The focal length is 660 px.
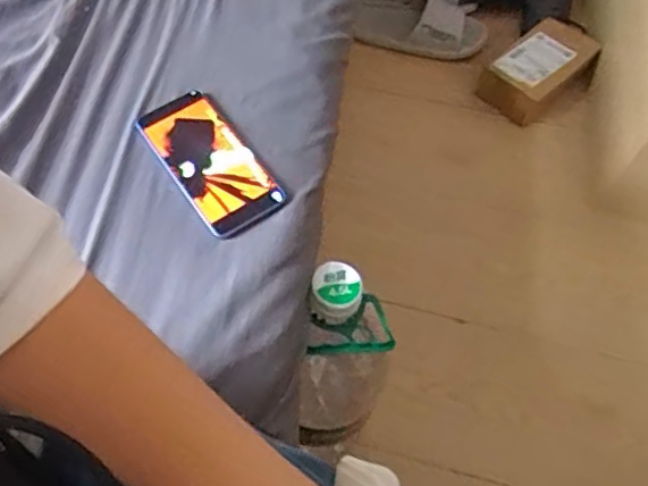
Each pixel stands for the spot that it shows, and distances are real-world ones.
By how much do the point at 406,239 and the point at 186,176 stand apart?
483 mm

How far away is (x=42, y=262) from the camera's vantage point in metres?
0.304

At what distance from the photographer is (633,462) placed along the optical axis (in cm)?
92.2

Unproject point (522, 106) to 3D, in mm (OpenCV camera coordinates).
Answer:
(322, -232, 1138)

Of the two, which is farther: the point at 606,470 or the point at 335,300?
the point at 606,470

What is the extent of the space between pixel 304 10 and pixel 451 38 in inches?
21.50

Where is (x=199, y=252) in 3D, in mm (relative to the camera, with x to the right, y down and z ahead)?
(-118, 8, 607)

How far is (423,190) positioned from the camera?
1.078 m

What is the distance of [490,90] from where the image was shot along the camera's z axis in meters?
1.161

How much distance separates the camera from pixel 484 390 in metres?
0.958

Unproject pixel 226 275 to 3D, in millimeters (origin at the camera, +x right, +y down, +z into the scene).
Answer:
(-90, 28, 595)

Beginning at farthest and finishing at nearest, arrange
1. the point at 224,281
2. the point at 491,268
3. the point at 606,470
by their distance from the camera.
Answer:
the point at 491,268
the point at 606,470
the point at 224,281

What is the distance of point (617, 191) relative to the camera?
41.46 inches

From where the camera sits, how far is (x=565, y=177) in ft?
3.546

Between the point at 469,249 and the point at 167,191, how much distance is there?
1.812 ft

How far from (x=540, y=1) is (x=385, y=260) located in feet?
2.164

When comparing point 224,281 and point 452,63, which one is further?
point 452,63

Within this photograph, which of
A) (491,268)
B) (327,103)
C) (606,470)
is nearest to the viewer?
(327,103)

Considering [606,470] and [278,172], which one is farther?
[606,470]

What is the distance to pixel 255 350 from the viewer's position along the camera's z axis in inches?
21.92

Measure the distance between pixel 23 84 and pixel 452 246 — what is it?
26.03 inches

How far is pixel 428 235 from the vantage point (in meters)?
1.041

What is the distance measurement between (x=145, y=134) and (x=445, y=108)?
660 mm
